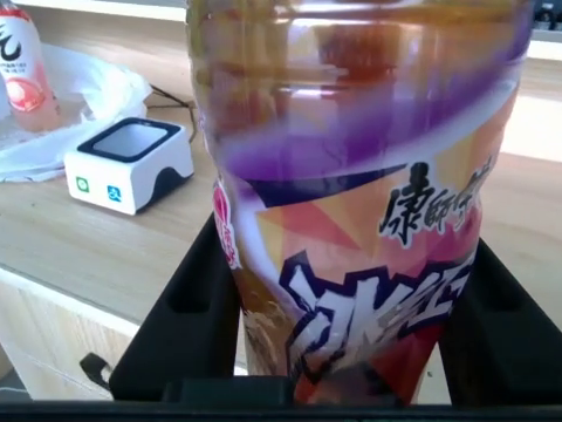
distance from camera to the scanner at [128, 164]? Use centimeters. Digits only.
40.0
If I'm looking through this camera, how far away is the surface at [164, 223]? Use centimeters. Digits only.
42.1
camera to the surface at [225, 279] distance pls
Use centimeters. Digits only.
8.9
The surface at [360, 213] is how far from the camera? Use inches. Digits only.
2.6
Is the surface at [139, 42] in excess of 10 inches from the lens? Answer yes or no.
yes
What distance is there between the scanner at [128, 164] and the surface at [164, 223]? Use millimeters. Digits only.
70
